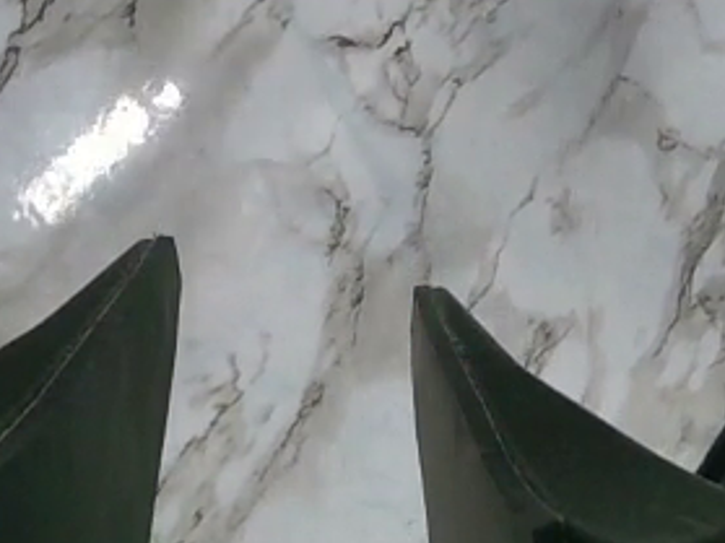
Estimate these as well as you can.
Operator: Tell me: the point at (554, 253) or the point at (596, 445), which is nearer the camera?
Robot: The point at (596, 445)
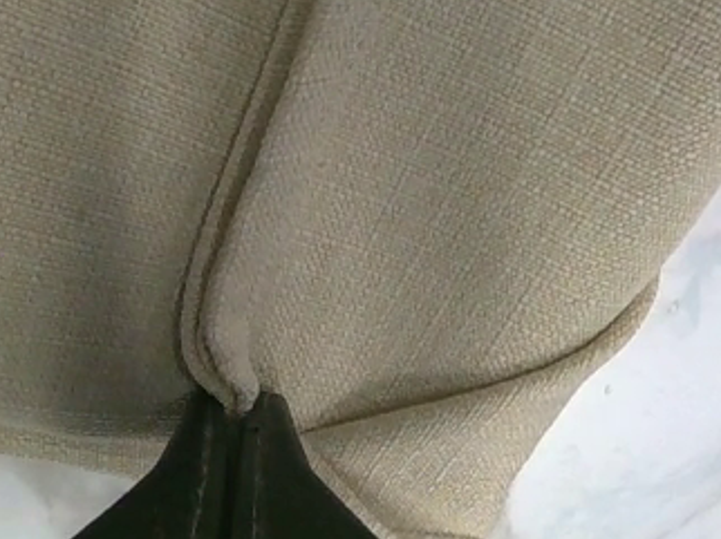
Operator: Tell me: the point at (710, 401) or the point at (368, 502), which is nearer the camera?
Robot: The point at (368, 502)
